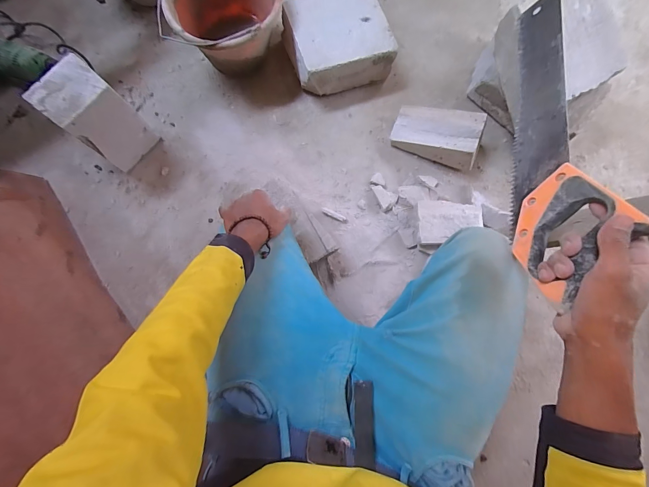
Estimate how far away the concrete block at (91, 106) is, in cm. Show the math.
Edges: (46, 72), (139, 161)
Actual span ≈ 27.0 cm
Span in pixels = √((139 - 46)² + (161 - 72)²) = 129 px
Focal length ≈ 310 px
Distance = focal length · actual span / span in pixels = 310 · 27.0 / 129 = 64.9 cm
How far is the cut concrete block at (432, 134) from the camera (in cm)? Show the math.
Edges: (395, 120), (479, 144)
Actual span ≈ 20.9 cm
Span in pixels = √((479 - 395)² + (144 - 120)²) = 87 px
Distance = focal length · actual span / span in pixels = 310 · 20.9 / 87 = 74.5 cm
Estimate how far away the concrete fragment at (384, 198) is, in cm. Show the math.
Edges: (373, 185), (386, 211)
Actual span ≈ 7.1 cm
Span in pixels = √((386 - 373)² + (211 - 185)²) = 29 px
Distance = focal length · actual span / span in pixels = 310 · 7.1 / 29 = 75.9 cm
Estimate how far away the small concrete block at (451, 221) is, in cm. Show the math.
Edges: (416, 222), (483, 222)
Actual span ≈ 15.5 cm
Span in pixels = 483 - 416 = 67 px
Distance = focal length · actual span / span in pixels = 310 · 15.5 / 67 = 71.7 cm
